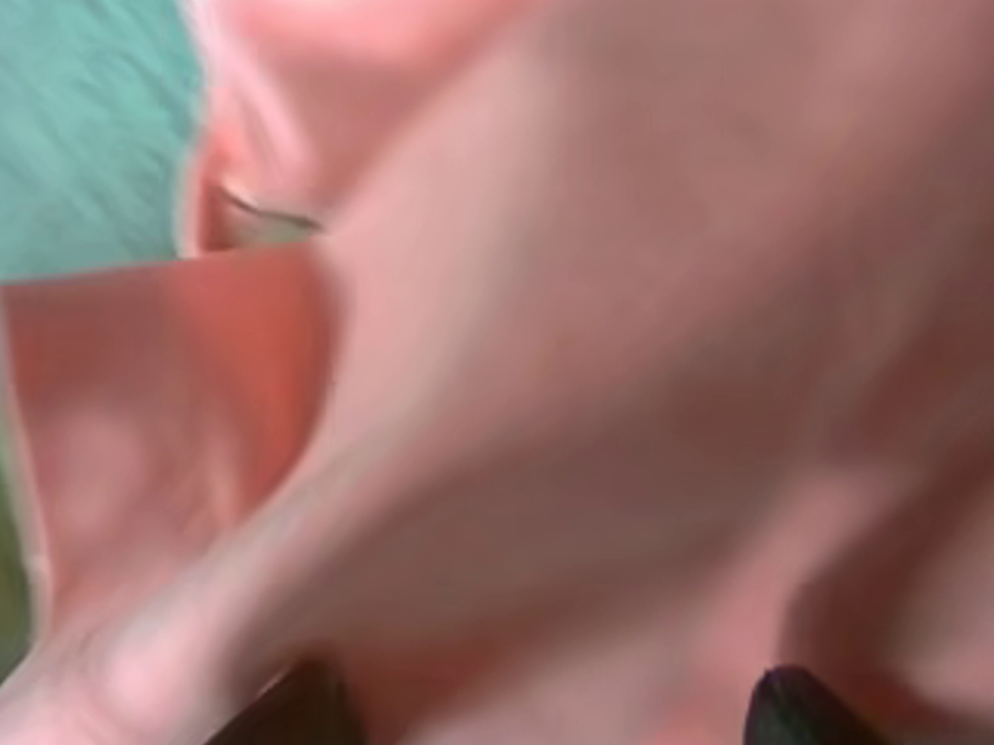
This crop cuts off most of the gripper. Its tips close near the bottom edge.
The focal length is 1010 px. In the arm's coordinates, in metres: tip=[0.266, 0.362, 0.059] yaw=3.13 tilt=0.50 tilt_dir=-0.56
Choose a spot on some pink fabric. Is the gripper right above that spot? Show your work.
Pink fabric: pixel (759, 287)
Spot straight below the gripper: (737, 498)
Gap right in the image ≈ 0.011 m
Gap up in the image ≈ 0.037 m
Image right, in the arm's axes = (cos(yaw), sin(yaw)) = (cos(3.13), sin(3.13)) = (-1.000, 0.012)
Image up, in the arm's axes = (-sin(yaw), cos(yaw)) = (-0.012, -1.000)
Move = gap right × image right + gap up × image up = 0.011 × (-1.000, 0.012) + 0.037 × (-0.012, -1.000) = (-0.011, -0.037) m
New position = tip + move = (0.266, 0.362) + (-0.011, -0.037) = (0.255, 0.325) m
Length of the move = √((-0.011)² + (-0.037)²) = 0.039 m
Lined up (within 0.02 m)? 0.039 ≥ 0.02, so no
